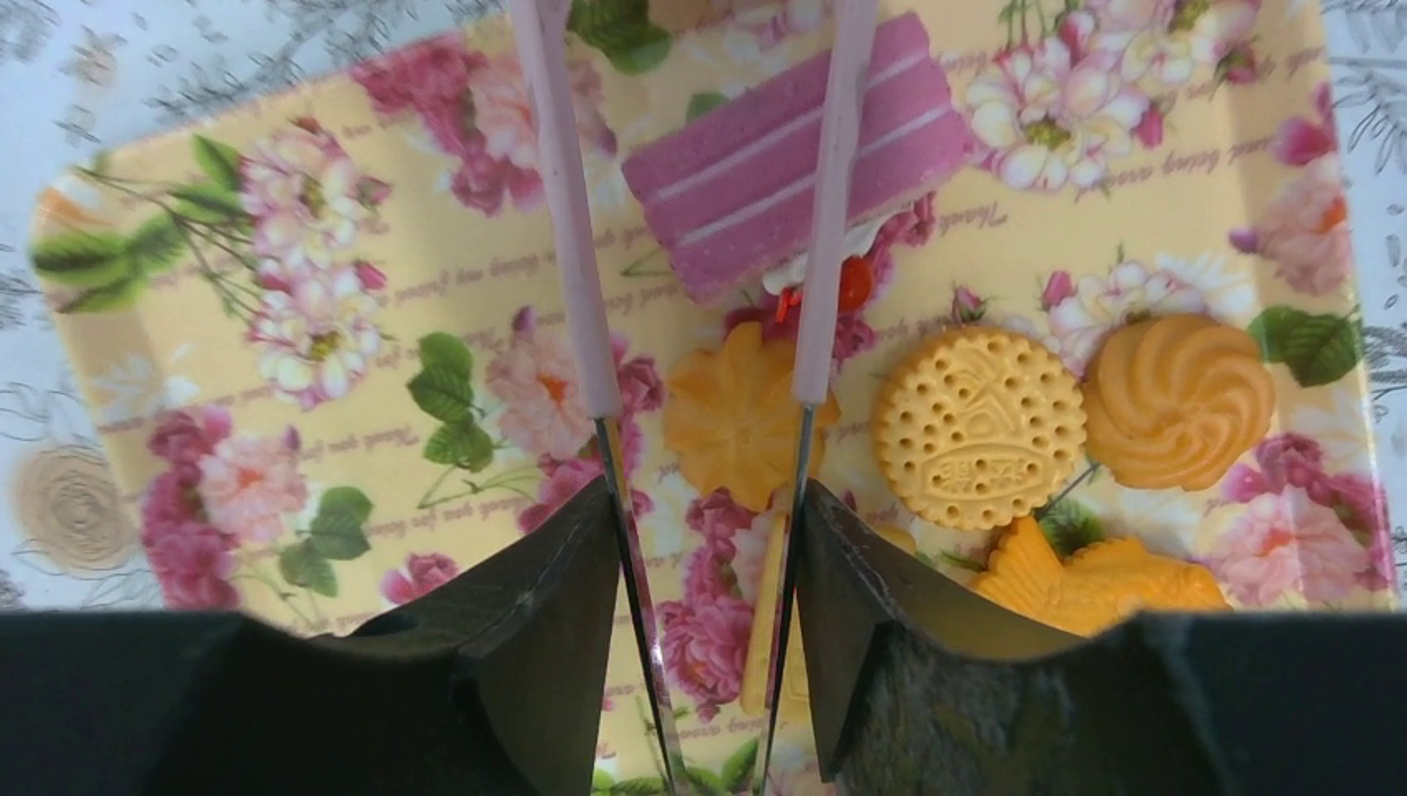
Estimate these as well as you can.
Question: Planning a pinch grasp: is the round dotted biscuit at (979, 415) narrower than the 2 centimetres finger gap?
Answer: no

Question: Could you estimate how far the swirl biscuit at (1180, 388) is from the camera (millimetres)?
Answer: Estimated at 156 millimetres.

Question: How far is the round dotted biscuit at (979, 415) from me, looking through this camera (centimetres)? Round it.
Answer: It's roughly 16 centimetres from the lens.

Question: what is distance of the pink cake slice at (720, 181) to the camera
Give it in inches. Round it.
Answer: Estimated at 6 inches.

